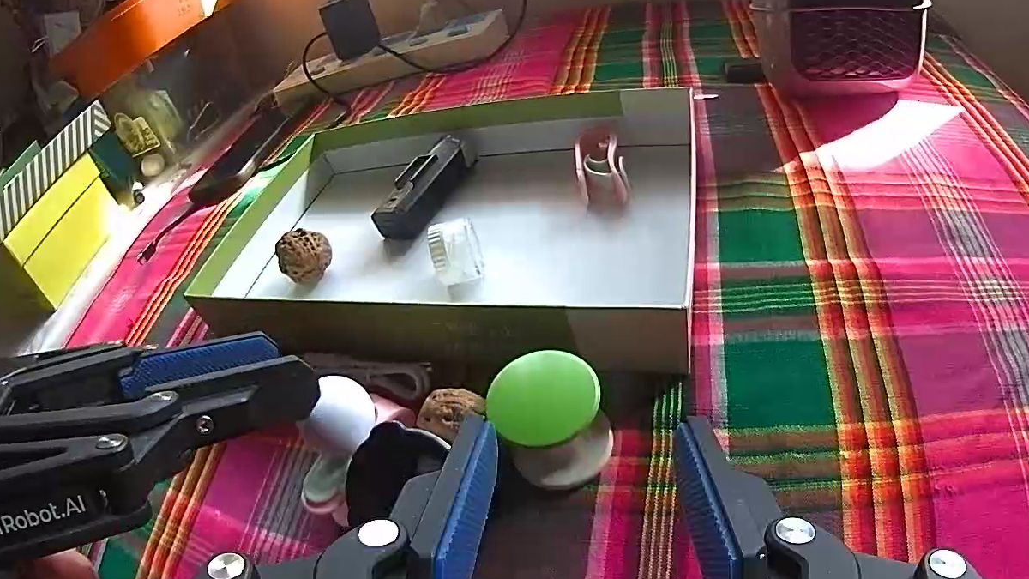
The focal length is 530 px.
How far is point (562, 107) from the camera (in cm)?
26.7
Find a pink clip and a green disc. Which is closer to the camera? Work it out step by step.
Pink clip: pixel (600, 170), depth: about 25.0 cm
Green disc: pixel (543, 398), depth: about 14.7 cm
Depths: 14.7 < 25.0
Answer: green disc
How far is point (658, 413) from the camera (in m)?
0.17
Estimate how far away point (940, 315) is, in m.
0.17
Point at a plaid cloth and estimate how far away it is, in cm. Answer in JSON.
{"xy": [938, 340], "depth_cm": 16.6}
